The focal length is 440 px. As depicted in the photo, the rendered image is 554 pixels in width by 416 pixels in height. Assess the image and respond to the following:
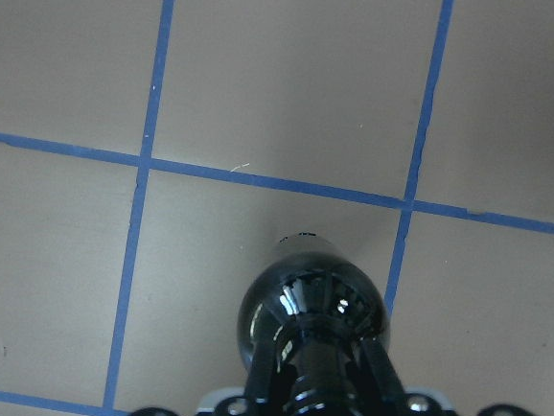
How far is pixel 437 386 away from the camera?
0.417 metres

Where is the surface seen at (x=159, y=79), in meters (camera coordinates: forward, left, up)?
(0.396, 0.104, 0.114)

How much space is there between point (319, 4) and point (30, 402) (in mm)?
452

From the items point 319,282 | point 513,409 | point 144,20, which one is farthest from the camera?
point 144,20

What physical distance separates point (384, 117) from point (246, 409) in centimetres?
33.2

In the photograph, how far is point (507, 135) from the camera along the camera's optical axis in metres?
0.398

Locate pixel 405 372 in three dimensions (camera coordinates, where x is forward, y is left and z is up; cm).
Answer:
(41.6, -12.1, -15.5)

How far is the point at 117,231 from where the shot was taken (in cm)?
40.7

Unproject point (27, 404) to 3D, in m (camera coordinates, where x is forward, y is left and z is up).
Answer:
(0.419, 0.235, -0.185)

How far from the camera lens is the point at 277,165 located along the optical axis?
15.80 inches

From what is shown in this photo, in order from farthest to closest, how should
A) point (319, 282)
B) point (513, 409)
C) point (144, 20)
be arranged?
point (144, 20), point (319, 282), point (513, 409)

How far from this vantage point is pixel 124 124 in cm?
39.9

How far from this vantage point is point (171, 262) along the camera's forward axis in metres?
0.409

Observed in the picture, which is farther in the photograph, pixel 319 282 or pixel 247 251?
pixel 247 251

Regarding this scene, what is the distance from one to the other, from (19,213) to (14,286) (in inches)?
2.67

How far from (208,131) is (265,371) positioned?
0.970 feet

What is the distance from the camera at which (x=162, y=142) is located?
400mm

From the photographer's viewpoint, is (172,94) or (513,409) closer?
(513,409)

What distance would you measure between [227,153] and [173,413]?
12.17 inches

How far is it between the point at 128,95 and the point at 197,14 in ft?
0.306

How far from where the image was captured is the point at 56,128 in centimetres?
39.9

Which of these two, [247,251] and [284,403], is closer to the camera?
[284,403]

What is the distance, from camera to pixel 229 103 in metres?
0.397
